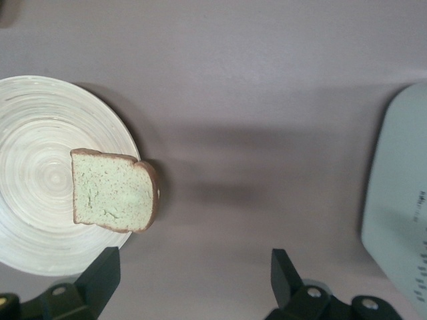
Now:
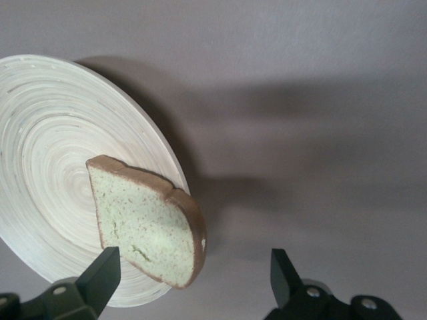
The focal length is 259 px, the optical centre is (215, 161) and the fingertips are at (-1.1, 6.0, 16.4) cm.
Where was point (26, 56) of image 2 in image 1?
[33, 76]
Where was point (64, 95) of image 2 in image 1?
[53, 104]
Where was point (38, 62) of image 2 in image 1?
[42, 80]
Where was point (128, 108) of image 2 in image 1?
[105, 111]
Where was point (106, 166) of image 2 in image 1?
[88, 151]
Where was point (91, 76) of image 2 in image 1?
[82, 91]
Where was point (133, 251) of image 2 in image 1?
[104, 214]
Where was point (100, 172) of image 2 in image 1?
[82, 156]
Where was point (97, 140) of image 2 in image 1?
[72, 137]
